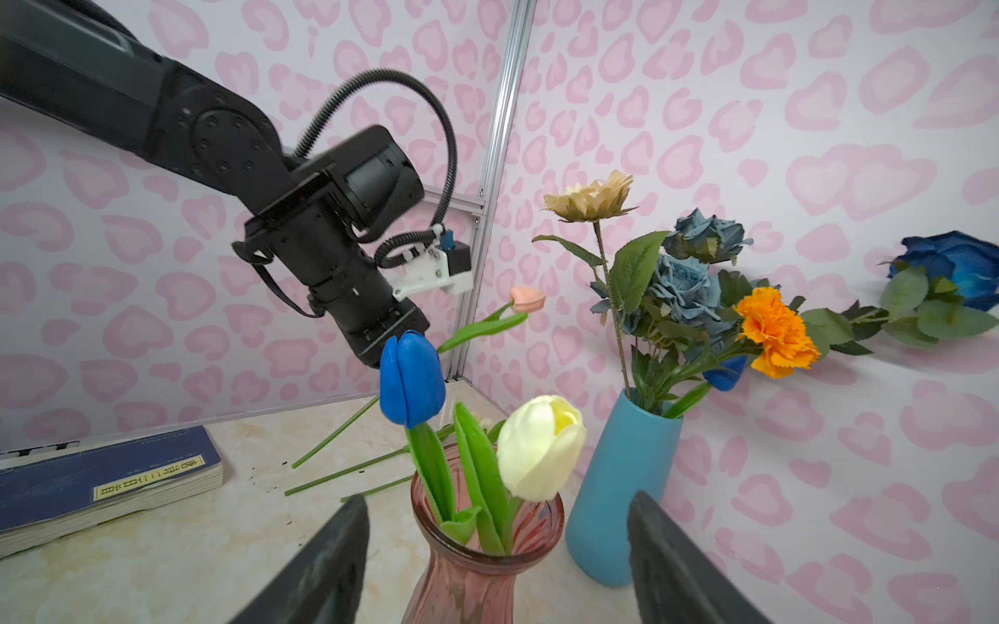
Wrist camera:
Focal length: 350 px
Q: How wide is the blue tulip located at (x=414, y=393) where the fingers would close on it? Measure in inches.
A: I'd put it at 1.2 inches.
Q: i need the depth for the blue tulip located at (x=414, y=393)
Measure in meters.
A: Depth: 0.162 meters.
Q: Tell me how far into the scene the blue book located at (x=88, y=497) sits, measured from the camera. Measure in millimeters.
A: Close to 369 millimeters.
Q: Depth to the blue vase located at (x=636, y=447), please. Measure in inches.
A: Somewhere near 15.4 inches.
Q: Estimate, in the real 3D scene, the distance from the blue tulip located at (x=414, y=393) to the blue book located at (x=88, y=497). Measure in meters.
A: It's about 0.469 meters.
